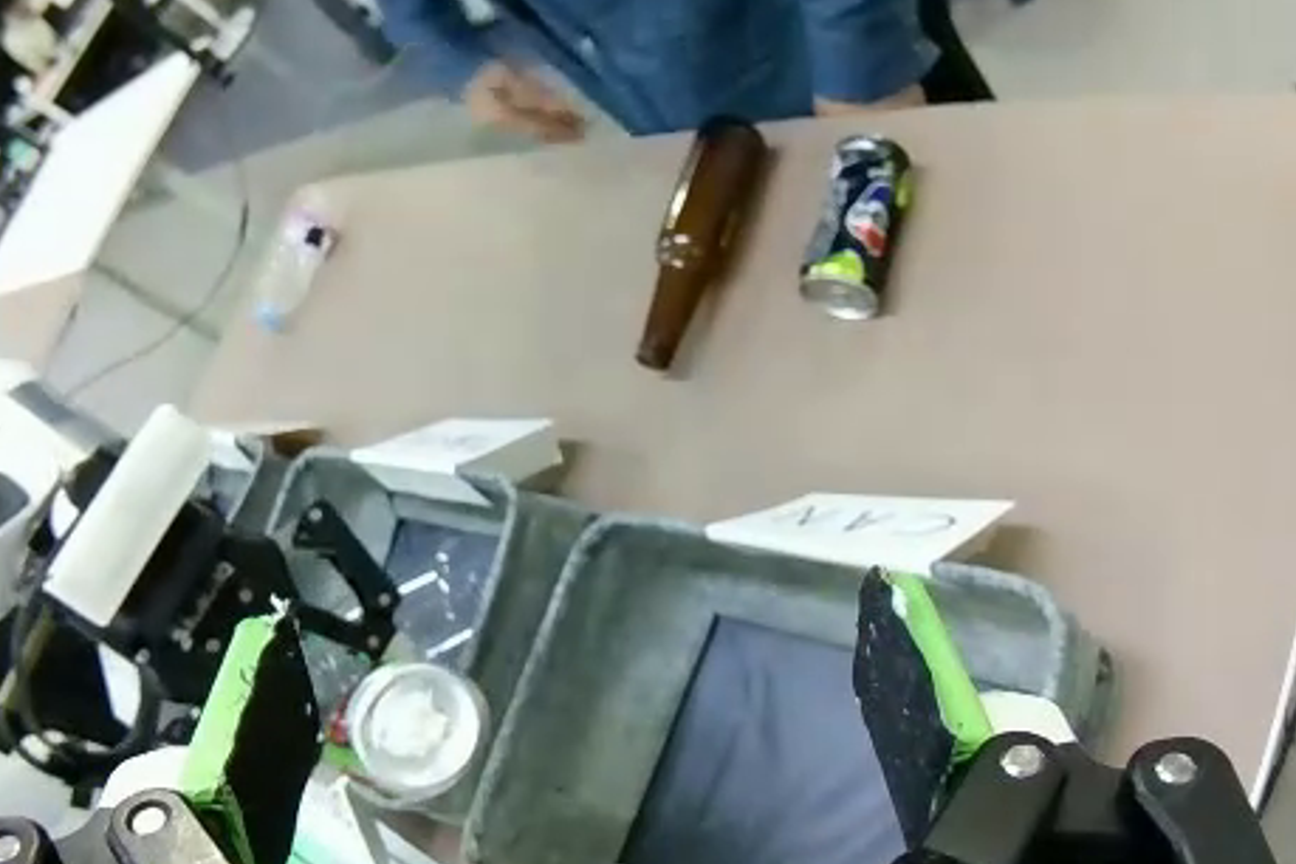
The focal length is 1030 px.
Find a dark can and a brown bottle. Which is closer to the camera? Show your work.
Dark can: pixel (868, 176), depth ≈ 62.7 cm
Brown bottle: pixel (724, 168), depth ≈ 72.9 cm
Comparison: 62.7 < 72.9
Answer: dark can
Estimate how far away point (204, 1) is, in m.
5.026
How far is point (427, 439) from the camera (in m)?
0.778
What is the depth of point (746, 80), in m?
0.834
